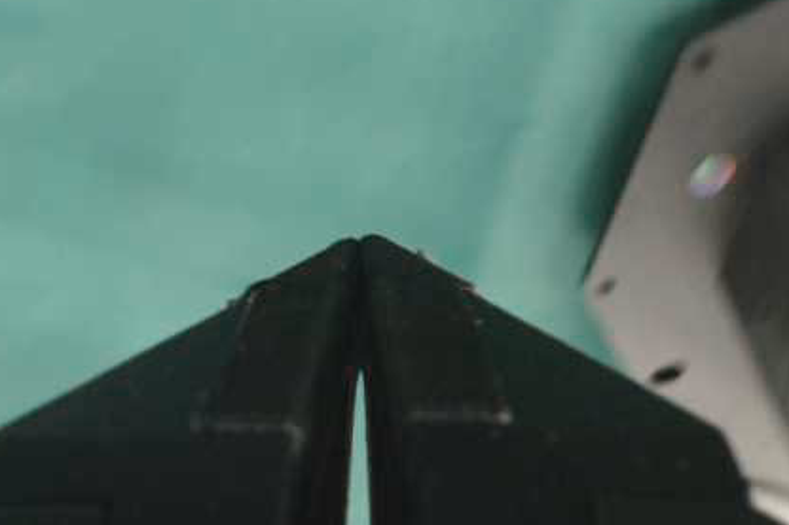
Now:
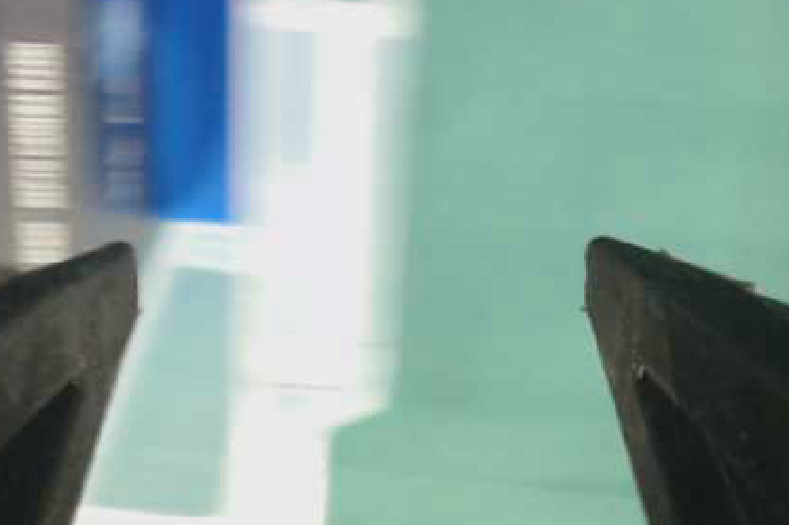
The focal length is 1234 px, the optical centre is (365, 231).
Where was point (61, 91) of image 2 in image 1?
out of view
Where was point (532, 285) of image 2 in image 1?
[237, 64]
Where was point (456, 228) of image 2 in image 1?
out of view
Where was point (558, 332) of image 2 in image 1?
[260, 120]
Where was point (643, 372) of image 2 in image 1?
on the gripper
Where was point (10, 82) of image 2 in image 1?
out of view
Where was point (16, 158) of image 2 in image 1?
out of view
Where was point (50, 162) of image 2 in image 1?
out of view
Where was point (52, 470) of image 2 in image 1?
on the gripper
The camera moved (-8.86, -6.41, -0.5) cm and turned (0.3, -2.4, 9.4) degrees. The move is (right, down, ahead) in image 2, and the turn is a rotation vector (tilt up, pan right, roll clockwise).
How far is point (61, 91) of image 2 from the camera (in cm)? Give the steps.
In image 1: out of view, so can't triangulate
Depth by eye ≈ 26.2 cm
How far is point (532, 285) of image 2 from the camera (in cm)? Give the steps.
In image 1: (237, 64)
Lens distortion: small
Corrected for the turn = (237, 64) rotated by (-0.3, 2.4, -9.4) degrees = (264, 90)
Shift in x = 264 - 532 = -268 px
Pixels from centre = 264 - 365 = -101 px
Depth = (focal length × move right - pixels from centre × move ahead) / shift = (1234 × (-8.86) - (-101) × (-0.5)) / (-268) = (-10933.24 - 50.5) / (-268) = -10983.74 / (-268) = 41.0 cm
